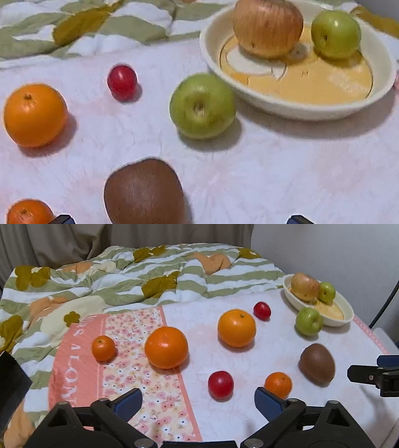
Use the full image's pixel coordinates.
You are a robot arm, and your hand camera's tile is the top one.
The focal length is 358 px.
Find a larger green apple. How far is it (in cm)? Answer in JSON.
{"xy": [203, 105], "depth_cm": 27.2}
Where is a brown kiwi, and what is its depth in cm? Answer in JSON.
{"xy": [148, 205], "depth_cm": 21.9}
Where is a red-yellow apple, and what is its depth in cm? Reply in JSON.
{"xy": [268, 24], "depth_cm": 31.7}
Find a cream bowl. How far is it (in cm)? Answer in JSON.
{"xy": [384, 81], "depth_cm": 29.4}
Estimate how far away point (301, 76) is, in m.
0.340
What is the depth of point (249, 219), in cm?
24.4
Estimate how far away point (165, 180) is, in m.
0.229
